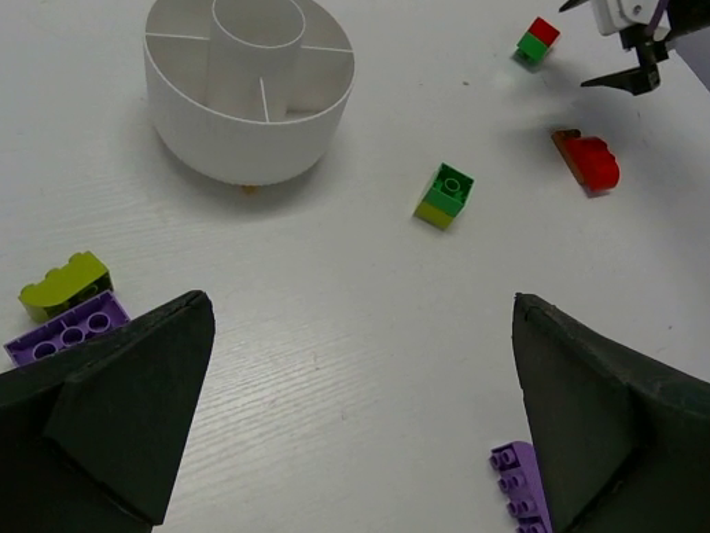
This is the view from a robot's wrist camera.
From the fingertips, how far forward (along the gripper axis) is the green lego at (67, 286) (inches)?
4.0 in

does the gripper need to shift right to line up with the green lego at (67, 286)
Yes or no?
no

